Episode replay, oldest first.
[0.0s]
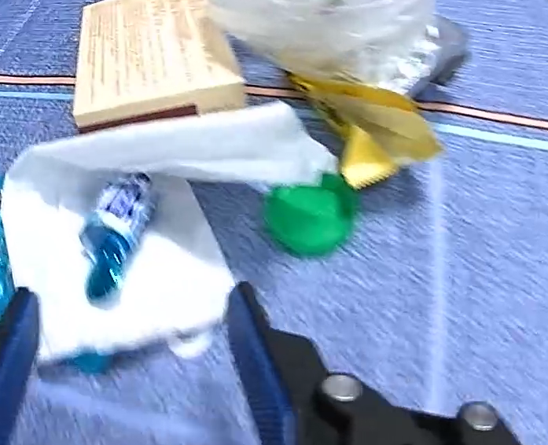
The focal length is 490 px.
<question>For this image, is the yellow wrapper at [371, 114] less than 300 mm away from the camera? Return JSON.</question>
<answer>{"estimate": true}</answer>
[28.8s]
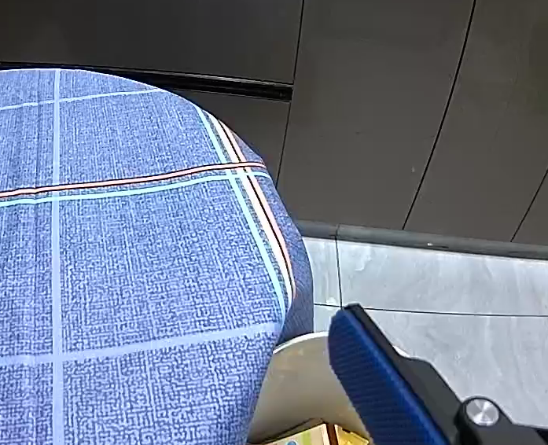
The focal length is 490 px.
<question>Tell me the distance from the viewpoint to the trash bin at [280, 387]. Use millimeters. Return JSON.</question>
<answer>{"estimate_mm": 456}</answer>
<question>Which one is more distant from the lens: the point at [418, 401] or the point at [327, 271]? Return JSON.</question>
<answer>{"estimate": "point at [327, 271]"}</answer>
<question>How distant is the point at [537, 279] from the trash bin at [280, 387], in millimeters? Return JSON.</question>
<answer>{"estimate_mm": 1055}</answer>
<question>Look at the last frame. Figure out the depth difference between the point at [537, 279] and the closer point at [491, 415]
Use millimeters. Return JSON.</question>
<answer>{"estimate_mm": 1130}</answer>
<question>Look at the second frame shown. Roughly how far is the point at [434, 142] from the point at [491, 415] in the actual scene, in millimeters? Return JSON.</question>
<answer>{"estimate_mm": 1008}</answer>
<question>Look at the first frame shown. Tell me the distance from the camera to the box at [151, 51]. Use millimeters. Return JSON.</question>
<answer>{"estimate_mm": 211}</answer>
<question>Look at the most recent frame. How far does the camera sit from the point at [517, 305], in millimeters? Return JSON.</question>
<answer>{"estimate_mm": 1135}</answer>
